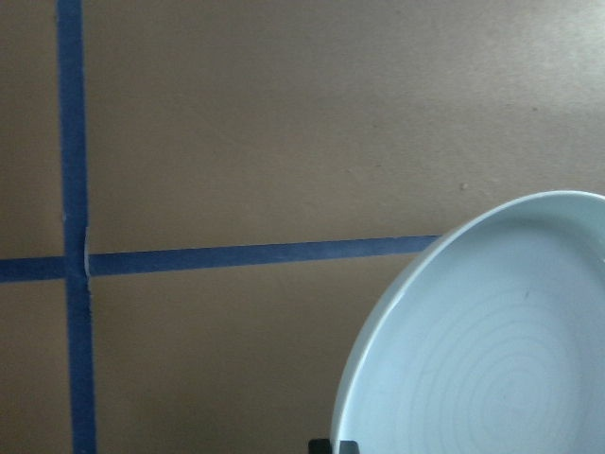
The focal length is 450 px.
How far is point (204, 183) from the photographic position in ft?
0.73

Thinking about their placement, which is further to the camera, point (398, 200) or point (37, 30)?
point (398, 200)

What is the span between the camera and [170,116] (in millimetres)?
215

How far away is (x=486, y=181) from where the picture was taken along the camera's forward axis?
27.9 centimetres

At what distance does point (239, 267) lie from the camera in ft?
0.76

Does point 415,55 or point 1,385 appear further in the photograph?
point 415,55

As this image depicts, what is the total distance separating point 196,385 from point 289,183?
0.380ft

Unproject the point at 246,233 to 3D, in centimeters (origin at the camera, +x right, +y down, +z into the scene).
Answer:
(-2.9, -0.1, 23.3)

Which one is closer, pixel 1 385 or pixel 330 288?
pixel 1 385

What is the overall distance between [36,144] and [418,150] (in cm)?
19.5

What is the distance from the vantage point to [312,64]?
0.23 m

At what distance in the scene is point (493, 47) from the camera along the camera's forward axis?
26.7 centimetres

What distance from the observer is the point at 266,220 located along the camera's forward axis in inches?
9.27

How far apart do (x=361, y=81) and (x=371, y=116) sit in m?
0.02

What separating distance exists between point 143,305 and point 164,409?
0.181ft

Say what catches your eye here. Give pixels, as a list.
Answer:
- plate (492,349)

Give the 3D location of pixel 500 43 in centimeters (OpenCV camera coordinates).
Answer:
(12.0, -11.5, 26.8)

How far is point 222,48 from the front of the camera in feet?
0.71
